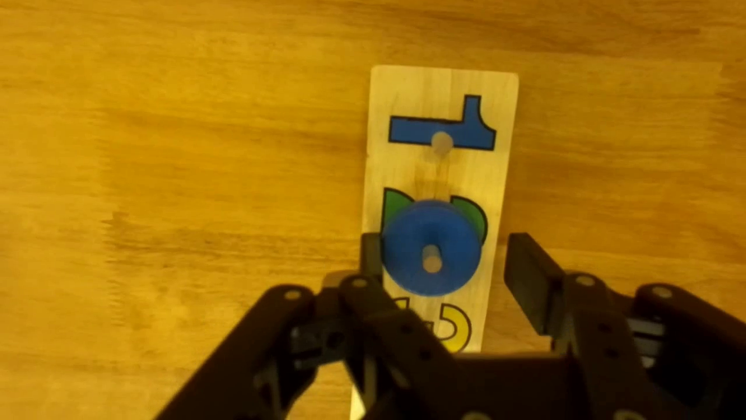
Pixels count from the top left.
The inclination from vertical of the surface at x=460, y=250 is 84°.
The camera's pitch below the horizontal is 74°.
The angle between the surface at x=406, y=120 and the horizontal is 3°.
